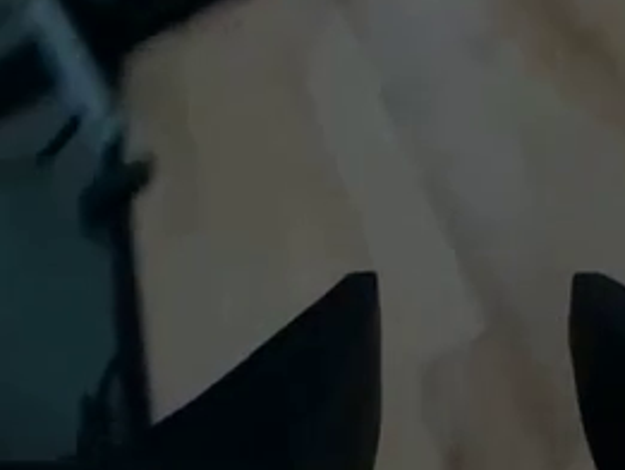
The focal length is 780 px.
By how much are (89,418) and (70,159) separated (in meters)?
0.28

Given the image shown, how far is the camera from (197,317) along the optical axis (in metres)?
0.49

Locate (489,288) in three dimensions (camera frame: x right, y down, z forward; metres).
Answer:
(0.094, 0.028, 0.410)

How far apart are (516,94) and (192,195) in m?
0.23

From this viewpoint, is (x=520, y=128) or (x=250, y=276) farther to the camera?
(x=250, y=276)

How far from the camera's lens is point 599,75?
45.0 centimetres

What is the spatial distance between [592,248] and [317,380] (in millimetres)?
351

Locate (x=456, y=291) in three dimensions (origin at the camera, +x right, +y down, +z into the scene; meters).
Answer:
(0.078, 0.030, 0.418)

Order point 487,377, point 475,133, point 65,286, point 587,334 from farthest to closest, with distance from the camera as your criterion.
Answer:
point 65,286 → point 475,133 → point 487,377 → point 587,334

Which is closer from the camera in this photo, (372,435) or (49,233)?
(372,435)

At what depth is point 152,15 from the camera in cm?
68.8

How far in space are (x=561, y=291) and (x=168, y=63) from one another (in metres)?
0.41

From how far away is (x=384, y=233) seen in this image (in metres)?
0.46

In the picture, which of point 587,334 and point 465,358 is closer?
point 587,334

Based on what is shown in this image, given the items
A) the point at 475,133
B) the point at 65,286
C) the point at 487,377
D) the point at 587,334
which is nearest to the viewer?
the point at 587,334

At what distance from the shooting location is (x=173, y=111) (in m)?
0.62

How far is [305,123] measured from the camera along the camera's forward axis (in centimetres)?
54.6

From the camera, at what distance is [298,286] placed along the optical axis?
1.545 feet

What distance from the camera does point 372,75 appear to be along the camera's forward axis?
0.54m

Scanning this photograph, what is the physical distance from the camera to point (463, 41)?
0.52 metres

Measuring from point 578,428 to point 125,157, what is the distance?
0.40 m

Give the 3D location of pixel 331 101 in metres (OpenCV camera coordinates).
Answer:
(0.014, -0.094, 0.546)

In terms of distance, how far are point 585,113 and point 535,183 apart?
55 millimetres
